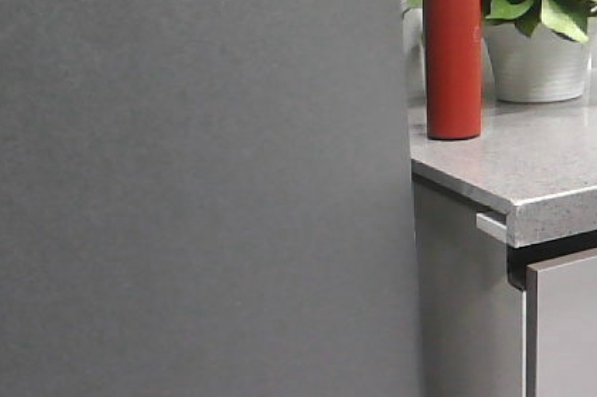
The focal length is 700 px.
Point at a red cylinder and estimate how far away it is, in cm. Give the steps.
Position in the image: (453, 46)
Endpoints: (426, 53), (481, 53)
Apparent size = 481 − 426 = 55 px
Actual size ≈ 6.8 cm
Distance = focal length × actual size / apparent size = 700 × 6.8 / 55 = 86.5 cm
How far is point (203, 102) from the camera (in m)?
0.51
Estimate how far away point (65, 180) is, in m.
0.48
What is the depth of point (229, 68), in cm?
51.6
